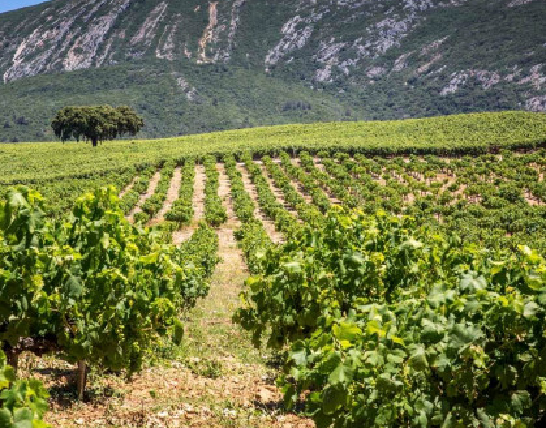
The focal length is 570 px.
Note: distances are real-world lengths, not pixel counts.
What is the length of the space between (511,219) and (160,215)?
2411 centimetres

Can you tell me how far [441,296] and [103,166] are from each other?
2527 inches

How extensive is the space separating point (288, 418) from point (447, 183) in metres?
47.4

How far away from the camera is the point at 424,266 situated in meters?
10.5

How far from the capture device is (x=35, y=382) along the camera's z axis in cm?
402

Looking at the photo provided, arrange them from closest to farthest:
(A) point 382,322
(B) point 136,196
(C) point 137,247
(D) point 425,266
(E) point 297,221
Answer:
(A) point 382,322 → (C) point 137,247 → (D) point 425,266 → (E) point 297,221 → (B) point 136,196

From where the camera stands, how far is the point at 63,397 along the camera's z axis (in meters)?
9.77

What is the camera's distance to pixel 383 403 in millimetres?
5343

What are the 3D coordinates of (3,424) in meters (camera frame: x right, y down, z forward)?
(-1.73, 1.35, 3.59)

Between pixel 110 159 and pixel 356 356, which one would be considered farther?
pixel 110 159

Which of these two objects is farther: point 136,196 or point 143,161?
point 143,161

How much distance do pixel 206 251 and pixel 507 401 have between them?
2044 centimetres

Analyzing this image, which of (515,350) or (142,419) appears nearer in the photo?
(515,350)

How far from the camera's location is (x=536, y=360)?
502 cm

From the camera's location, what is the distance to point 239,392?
11123mm

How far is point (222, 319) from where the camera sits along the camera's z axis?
18.1 metres

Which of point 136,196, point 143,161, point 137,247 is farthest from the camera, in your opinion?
point 143,161

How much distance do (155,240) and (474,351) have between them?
16.9 feet

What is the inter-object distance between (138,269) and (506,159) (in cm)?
5884

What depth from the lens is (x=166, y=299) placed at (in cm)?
750

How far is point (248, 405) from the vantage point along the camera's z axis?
10.3m

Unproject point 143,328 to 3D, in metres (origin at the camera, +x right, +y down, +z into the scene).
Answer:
(-1.70, 1.50, 7.46)

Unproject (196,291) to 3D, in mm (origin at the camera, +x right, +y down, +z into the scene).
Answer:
(-2562, 2565, 18910)
